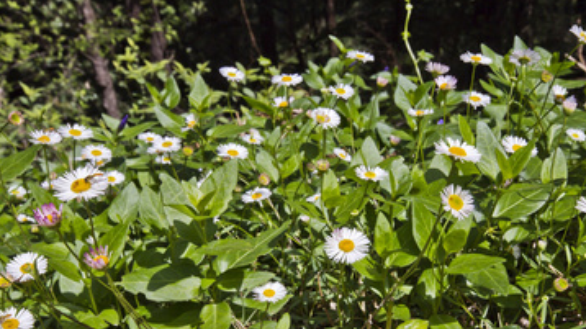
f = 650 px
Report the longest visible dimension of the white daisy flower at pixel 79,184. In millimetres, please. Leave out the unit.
25
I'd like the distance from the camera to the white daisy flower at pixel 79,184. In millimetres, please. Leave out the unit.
302
